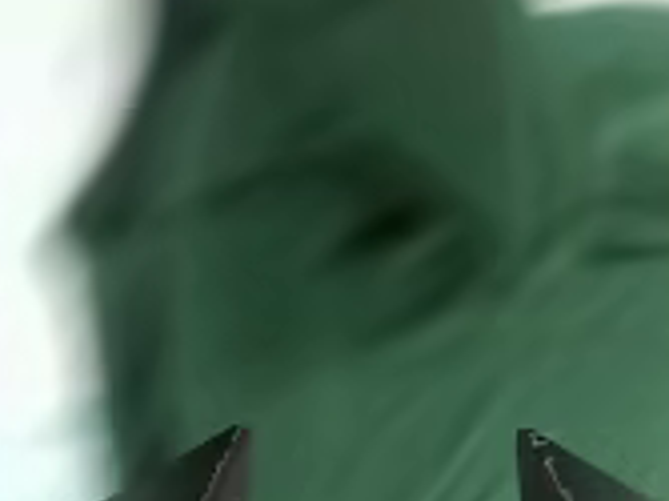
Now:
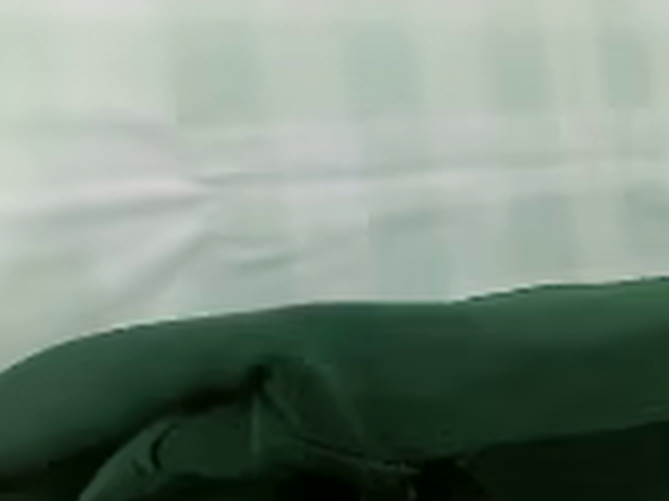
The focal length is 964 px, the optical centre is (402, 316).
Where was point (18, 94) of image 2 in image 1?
out of view
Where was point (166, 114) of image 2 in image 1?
out of view
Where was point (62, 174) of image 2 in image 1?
out of view
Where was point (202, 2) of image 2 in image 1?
out of view
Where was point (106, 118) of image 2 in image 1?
out of view
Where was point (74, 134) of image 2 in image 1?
out of view
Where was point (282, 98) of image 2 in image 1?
out of view
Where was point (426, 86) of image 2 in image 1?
out of view
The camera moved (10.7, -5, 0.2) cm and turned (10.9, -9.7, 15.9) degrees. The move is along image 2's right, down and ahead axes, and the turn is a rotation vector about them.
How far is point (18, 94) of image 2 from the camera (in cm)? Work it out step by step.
In image 1: out of view, so can't triangulate
Depth by eye ≈ 31.5 cm
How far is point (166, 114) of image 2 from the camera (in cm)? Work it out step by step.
In image 1: out of view, so can't triangulate
Depth by eye ≈ 34.4 cm
